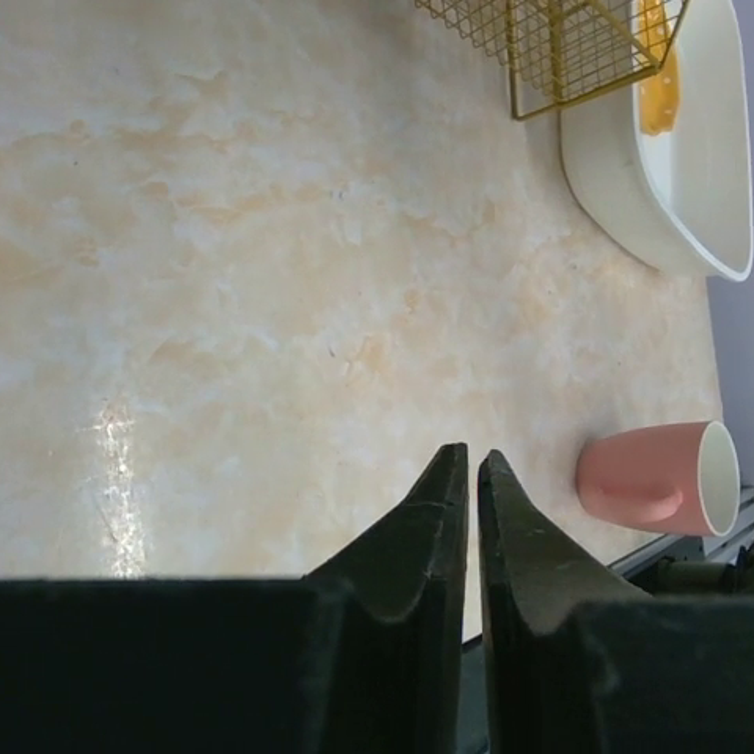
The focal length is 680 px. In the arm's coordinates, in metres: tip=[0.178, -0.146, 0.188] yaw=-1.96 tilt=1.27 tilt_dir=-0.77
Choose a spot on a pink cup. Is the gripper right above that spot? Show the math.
Pink cup: at (658, 472)
Where the gripper would land: (113, 492)
Gap right in the image: about 0.330 m
Gap up in the image: about 0.026 m
Image right, in the arm's axes = (cos(yaw), sin(yaw)) = (cos(-1.96), sin(-1.96)) = (-0.379, -0.925)
Image up, in the arm's axes = (-sin(yaw), cos(yaw)) = (0.925, -0.379)
Move = gap right * image right + gap up * image up = 0.330 * (-0.379, -0.925) + 0.026 * (0.925, -0.379) = (-0.101, -0.315) m
Target = tip + move = (0.178, -0.146) + (-0.101, -0.315) = (0.077, -0.461) m
Length of the move = sqrt((-0.101)^2 + (-0.315)^2) = 0.331 m
Lined up (within 0.02 m)? 0.331 >= 0.02, so no
